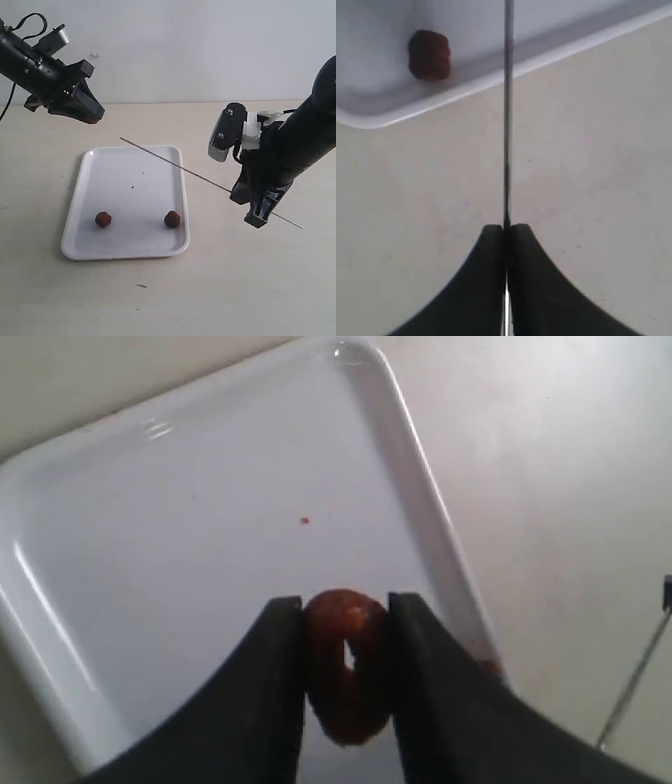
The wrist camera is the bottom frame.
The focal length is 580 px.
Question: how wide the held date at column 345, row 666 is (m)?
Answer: 0.015 m

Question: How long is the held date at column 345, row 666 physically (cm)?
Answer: 2.8 cm

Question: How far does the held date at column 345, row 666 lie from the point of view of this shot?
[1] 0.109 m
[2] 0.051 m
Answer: [1]

